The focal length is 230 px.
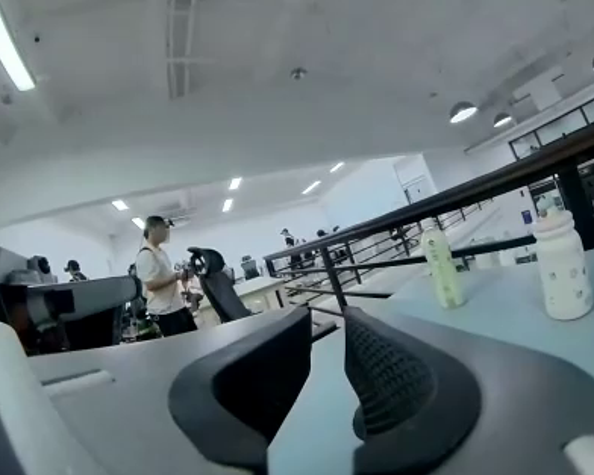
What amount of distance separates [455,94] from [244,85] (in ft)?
15.186

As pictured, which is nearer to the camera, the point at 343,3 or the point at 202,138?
the point at 343,3

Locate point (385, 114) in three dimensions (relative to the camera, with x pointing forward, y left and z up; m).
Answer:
(4.039, -1.803, 2.500)

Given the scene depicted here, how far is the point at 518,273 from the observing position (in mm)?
444

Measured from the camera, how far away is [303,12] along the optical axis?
198.5 centimetres

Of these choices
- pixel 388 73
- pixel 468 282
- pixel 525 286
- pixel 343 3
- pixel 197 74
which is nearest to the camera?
pixel 525 286

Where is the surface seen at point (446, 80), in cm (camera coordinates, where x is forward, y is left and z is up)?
(361.0, -321.5, 330.7)

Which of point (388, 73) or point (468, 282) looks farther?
point (388, 73)

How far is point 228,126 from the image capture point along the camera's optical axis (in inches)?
118.88

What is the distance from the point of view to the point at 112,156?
2484 millimetres

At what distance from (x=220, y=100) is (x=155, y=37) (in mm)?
1293

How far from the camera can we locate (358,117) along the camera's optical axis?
3.799 meters

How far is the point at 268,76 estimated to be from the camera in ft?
9.911

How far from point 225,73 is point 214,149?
1.127m

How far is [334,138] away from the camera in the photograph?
143.98 inches

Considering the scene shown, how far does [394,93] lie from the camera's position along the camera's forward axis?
396.7 centimetres

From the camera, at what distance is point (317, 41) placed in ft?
8.168

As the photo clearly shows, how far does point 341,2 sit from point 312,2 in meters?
0.380

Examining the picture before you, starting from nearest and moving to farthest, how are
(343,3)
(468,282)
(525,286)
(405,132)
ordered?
(525,286)
(468,282)
(343,3)
(405,132)

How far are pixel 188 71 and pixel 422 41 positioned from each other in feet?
12.003

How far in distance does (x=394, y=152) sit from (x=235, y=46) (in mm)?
3480

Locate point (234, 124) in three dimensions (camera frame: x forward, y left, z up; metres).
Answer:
(3.048, 0.948, 1.599)

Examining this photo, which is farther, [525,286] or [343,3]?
[343,3]
